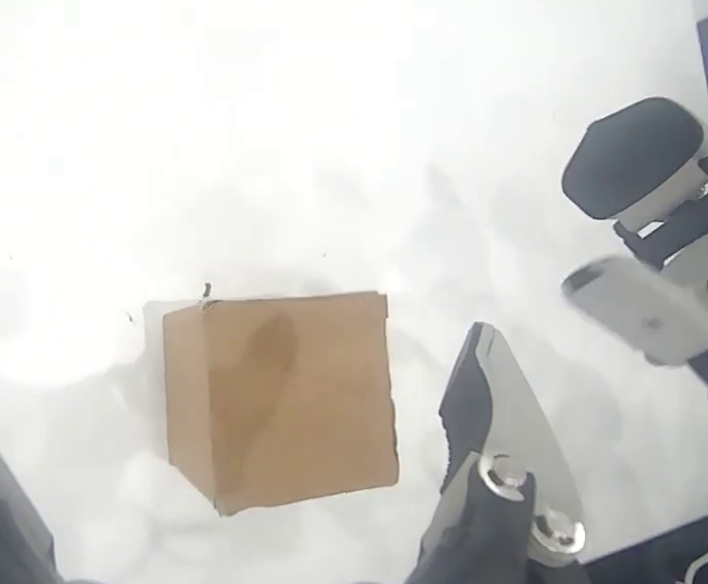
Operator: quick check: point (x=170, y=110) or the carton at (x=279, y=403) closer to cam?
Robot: The carton at (x=279, y=403)
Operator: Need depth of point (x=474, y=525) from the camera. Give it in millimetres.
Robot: Roughly 80 millimetres
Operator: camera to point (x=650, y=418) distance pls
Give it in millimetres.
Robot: Roughly 459 millimetres
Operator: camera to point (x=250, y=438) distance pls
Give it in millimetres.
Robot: Roughly 181 millimetres
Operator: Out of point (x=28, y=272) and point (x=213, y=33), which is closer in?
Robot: Point (x=28, y=272)
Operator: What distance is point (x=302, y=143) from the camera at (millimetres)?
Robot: Roughly 302 millimetres
